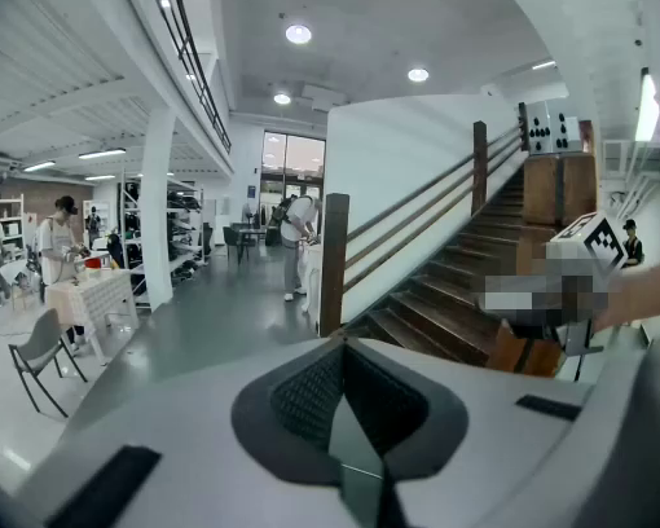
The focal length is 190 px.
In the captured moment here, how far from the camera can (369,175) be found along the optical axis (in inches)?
58.77

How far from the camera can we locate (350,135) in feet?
4.605

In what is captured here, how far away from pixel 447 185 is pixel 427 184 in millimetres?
297

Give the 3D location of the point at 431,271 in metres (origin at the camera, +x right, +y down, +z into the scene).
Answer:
(0.931, 0.078, 1.665)

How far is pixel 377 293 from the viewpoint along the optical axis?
169.6 centimetres

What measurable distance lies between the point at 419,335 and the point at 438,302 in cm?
32.4

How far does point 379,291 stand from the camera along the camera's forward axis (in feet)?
5.575

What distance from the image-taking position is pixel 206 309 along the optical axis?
6.596 ft

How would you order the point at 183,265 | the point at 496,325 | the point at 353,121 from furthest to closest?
the point at 183,265, the point at 353,121, the point at 496,325

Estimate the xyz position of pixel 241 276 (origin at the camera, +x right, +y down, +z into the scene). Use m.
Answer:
(-1.499, 0.224, 3.178)

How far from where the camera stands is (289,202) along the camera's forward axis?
92.88 inches

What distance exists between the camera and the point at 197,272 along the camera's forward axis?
3.192m

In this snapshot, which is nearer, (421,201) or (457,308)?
(457,308)

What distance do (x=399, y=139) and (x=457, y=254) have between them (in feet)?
3.938

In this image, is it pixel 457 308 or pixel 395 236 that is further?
pixel 395 236

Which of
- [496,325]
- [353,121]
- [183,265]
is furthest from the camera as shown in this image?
[183,265]

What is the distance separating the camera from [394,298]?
1.589m

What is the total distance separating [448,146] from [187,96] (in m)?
3.201

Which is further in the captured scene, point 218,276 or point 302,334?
point 218,276

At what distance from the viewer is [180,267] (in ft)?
9.657

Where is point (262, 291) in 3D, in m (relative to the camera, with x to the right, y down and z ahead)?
(-0.939, 0.393, 2.644)

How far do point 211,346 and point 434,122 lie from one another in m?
2.978

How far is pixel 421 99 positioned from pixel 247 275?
3505 mm
